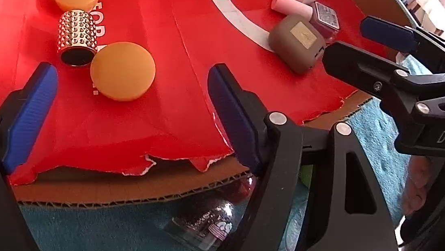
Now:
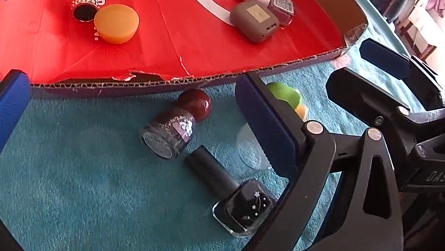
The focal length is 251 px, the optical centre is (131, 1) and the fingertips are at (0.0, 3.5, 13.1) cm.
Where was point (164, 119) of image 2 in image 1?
[196, 216]
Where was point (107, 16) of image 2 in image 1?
[109, 64]
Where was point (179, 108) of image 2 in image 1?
[215, 197]
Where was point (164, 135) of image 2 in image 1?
[196, 239]
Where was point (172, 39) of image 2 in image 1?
[201, 83]
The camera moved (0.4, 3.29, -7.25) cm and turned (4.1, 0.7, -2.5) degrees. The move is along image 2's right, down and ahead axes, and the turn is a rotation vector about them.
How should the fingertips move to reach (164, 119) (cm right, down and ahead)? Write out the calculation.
In image 1: (196, 216)
Lens distortion: too large to triangulate
Depth ≈ 14.5 cm
Right of the camera ≈ 2.1 cm
Down from the camera ≈ 7.4 cm
Offset = (right, down, depth) - fingertips = (2.1, 7.4, 14.5) - (0.0, 3.5, 13.1) = (2.1, 3.9, 1.4) cm
Between the fingers? no
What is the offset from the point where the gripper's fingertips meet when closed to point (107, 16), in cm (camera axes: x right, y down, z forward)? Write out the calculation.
In image 1: (109, 64)
Lens distortion: small
Corrected for the turn = (109, 64) rotated by (-4.1, -0.7, 2.5) degrees = (102, 82)
Parallax in y = 82 - 16 = 66 px
Pixels from centre = 82 - 1 = 81 px
Depth = (focal length × move down - pixels from centre × move ahead) / parallax = (251 × 3.29 - 81 × (-7.25)) / 66 = (825.79 - (-587.25)) / 66 = 1413.04 / 66 = 21.4 cm
Right of the camera = (x - centre x) × depth / focal length = (107 - 131) × 21.4 / 251 = -2.0 cm
Down from the camera = (y - centre y) × depth / focal length = (16 - 1) × 21.4 / 251 = 1.3 cm
Offset = (right, down, depth) - fingertips = (-2.0, 1.3, 21.4) - (0.0, 3.5, 13.1) = (-2.0, -2.2, 8.3) cm
Between the fingers? no
